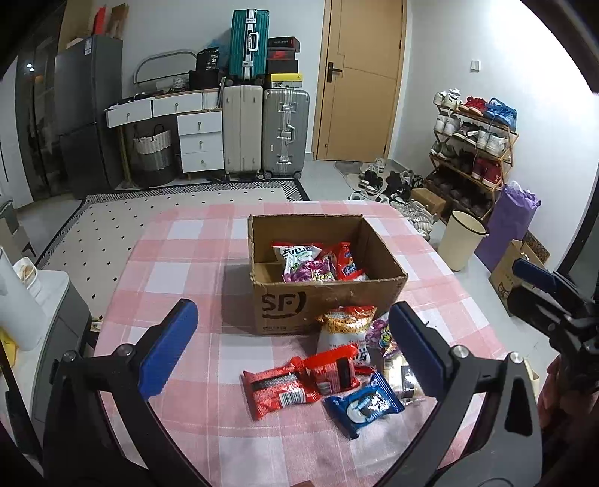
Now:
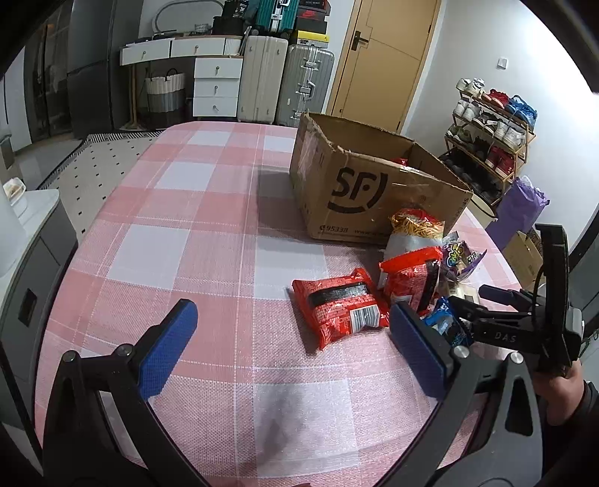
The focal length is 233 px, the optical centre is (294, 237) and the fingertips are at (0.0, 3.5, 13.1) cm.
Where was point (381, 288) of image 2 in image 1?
[308, 375]
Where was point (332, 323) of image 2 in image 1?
[264, 403]
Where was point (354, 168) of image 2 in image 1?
[273, 293]
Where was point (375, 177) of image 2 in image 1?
[294, 295]
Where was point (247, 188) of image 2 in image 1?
[214, 288]
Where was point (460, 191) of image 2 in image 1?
[390, 281]
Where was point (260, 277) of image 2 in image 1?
[222, 368]
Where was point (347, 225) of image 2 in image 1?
[285, 324]
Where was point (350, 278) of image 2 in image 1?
[281, 370]
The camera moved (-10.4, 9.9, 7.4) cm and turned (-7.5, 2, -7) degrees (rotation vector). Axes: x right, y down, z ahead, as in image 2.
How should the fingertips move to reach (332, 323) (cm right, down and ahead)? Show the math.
In image 1: (264, 403)
Lens distortion: too large to triangulate
Estimated depth ≈ 19.3 cm
Right of the camera ≈ 3.3 cm
Down from the camera ≈ 7.6 cm
Offset = (right, down, depth) - fingertips = (3.3, 7.6, 19.3) - (0.0, 3.5, 13.1) = (3.3, 4.1, 6.2) cm
Between the fingers? no
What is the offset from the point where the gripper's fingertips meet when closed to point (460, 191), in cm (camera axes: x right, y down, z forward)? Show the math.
In image 1: (390, 281)
Lens distortion: too large to triangulate
Estimated depth ≈ 24.7 cm
Right of the camera ≈ 22.1 cm
Down from the camera ≈ -6.0 cm
Offset = (right, down, depth) - fingertips = (22.1, -6.0, 24.7) - (0.0, 3.5, 13.1) = (22.1, -9.5, 11.6) cm
Between the fingers? no
